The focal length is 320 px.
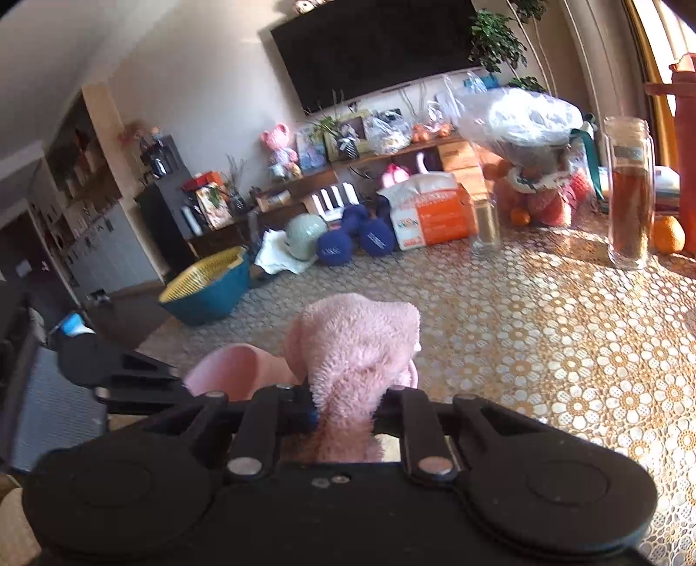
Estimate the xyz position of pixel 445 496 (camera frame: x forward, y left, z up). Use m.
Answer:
(0.047, -0.018, -0.035)

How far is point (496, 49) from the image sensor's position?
107.4 cm

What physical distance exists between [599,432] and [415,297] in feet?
0.882

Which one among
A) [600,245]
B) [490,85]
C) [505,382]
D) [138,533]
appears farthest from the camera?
[490,85]

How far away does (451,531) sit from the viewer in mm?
38

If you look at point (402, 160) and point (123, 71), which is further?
point (123, 71)

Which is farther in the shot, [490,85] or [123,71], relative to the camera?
[123,71]

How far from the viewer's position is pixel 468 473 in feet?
0.167

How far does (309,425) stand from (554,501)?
7.4 centimetres

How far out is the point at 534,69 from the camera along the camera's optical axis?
109.3 cm

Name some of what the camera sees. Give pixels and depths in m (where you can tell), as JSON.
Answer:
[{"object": "pink container", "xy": [226, 369]}, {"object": "teal basket", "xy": [208, 287], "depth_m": 0.488}, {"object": "bagged pot", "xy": [534, 143], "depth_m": 0.343}, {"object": "glass", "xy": [485, 222]}, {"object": "patterned tablecloth", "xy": [543, 331], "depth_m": 0.265}, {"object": "fluffy pink towel", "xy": [356, 343], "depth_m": 0.115}]

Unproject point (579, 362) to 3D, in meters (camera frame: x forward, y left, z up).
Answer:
(0.218, -0.203, -0.057)

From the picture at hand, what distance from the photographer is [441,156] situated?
1451mm

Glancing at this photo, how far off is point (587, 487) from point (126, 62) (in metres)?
3.508

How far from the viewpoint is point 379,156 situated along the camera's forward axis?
1578mm

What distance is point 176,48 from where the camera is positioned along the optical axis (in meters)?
1.742

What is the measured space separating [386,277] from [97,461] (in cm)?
43.5

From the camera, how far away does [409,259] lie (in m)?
0.484
